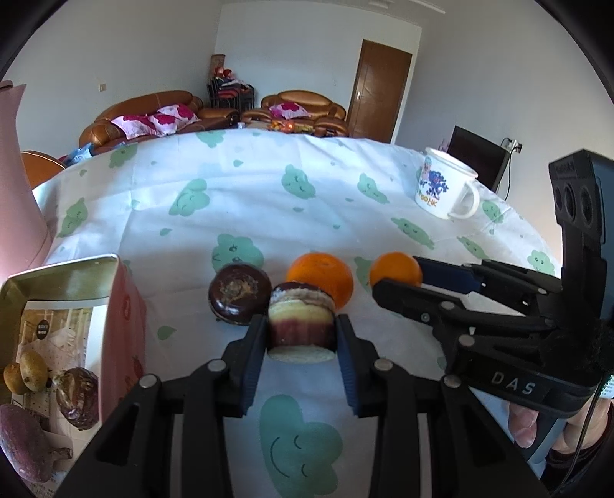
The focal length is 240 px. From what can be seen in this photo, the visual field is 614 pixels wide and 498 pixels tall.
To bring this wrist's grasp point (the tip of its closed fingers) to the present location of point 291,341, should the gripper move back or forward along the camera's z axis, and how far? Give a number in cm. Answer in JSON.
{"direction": "back", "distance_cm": 2.9}

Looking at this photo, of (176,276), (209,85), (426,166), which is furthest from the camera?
(209,85)

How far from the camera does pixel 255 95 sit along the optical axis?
10.921 feet

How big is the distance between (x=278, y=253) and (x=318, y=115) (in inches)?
140.31

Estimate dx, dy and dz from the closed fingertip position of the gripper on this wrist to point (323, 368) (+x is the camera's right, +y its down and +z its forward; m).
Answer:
(0.015, 0.032, 0.006)

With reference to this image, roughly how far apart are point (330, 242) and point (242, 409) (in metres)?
0.188

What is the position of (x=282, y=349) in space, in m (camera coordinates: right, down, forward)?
(-0.009, 0.041, 0.105)

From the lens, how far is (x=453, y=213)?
320mm

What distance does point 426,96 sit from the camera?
95.29 inches

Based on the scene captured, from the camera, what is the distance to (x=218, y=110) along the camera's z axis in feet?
8.928

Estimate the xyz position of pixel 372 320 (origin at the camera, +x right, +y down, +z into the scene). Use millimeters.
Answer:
(55, 45, 169)

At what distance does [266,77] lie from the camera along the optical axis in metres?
3.094

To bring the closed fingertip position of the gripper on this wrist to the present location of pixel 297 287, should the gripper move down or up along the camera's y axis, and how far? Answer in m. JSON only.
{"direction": "up", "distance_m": 0.022}

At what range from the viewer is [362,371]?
0.075 metres

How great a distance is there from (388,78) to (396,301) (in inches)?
175.04

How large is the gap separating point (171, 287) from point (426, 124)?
11.824 feet

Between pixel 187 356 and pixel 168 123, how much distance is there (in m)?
2.659

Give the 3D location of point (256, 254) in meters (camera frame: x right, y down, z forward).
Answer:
(-0.039, -0.007, 0.204)

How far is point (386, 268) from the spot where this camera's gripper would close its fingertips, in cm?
6.2

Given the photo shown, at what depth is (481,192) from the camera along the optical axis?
0.373 meters

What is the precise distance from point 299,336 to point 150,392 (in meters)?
0.068

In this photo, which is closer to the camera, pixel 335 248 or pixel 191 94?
pixel 335 248

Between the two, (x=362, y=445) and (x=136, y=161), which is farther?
(x=136, y=161)

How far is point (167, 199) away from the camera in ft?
0.812

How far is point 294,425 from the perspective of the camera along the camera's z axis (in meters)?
0.107

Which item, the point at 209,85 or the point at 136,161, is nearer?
the point at 136,161

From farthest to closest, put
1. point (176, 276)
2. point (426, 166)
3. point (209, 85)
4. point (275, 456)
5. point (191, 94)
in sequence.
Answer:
point (209, 85), point (191, 94), point (426, 166), point (176, 276), point (275, 456)
